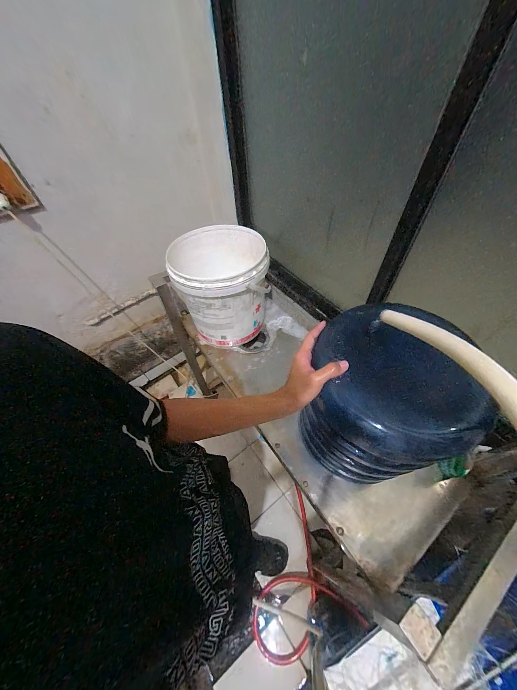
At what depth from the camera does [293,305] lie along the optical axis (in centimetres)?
106.4

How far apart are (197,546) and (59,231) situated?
3.637 feet

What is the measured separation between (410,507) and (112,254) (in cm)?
131.6

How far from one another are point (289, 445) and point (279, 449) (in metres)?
0.029

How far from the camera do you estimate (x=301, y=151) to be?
64.6 centimetres

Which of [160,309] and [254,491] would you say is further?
[160,309]

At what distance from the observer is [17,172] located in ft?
2.469

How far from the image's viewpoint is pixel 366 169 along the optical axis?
0.648 meters

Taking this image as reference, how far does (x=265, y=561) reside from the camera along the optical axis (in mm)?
1072

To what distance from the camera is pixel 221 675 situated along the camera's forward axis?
0.890 meters

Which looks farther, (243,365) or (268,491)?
(268,491)

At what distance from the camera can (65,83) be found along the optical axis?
1.928 ft

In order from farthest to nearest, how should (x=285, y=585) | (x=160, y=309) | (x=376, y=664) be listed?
(x=160, y=309)
(x=285, y=585)
(x=376, y=664)

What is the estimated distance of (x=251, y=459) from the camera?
1.318m

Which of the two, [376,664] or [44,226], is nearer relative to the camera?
[376,664]

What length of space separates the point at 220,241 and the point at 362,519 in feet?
2.924

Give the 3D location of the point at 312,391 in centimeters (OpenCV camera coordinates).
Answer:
(8.0, 6.8, 36.0)

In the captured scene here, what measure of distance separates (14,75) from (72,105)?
0.386 feet

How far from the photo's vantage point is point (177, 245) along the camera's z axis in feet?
2.708

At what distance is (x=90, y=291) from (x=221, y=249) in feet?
2.272

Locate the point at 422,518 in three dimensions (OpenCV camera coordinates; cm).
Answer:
(38.5, 40.7, 57.0)

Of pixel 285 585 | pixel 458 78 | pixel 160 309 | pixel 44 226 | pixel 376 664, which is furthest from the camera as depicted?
pixel 160 309

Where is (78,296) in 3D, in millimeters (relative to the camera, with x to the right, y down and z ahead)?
(-813, -217, 1097)
